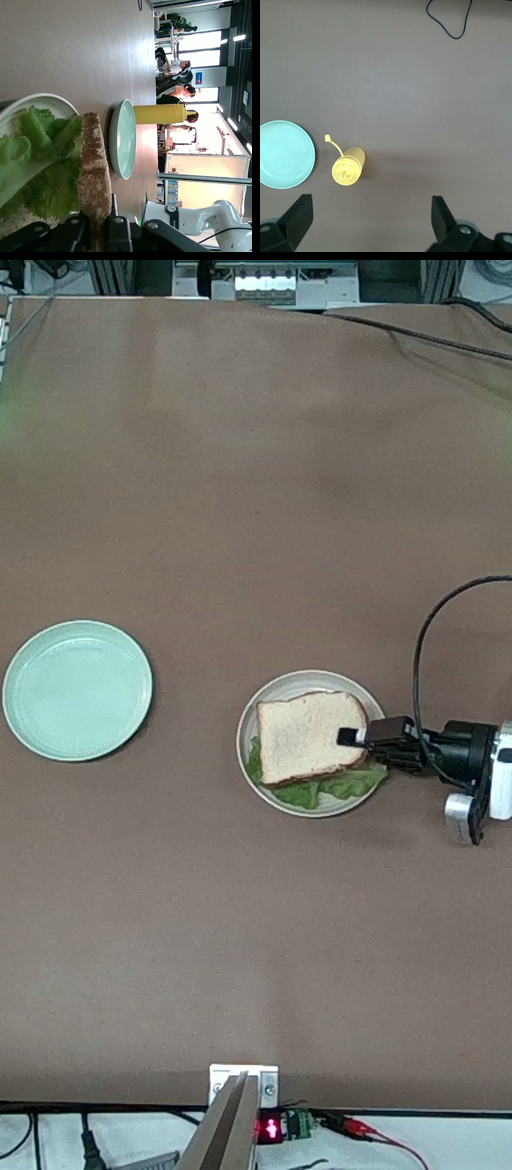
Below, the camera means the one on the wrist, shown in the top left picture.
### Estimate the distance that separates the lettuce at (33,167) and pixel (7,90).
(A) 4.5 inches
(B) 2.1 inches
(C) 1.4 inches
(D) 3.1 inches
(D)

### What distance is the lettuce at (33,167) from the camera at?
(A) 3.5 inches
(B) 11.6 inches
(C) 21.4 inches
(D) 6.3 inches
(D)

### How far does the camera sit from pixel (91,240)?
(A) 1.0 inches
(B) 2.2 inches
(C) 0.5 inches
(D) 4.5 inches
(D)

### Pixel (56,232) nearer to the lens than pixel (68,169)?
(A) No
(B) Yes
(B)

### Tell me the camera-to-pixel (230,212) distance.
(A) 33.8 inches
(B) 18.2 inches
(A)

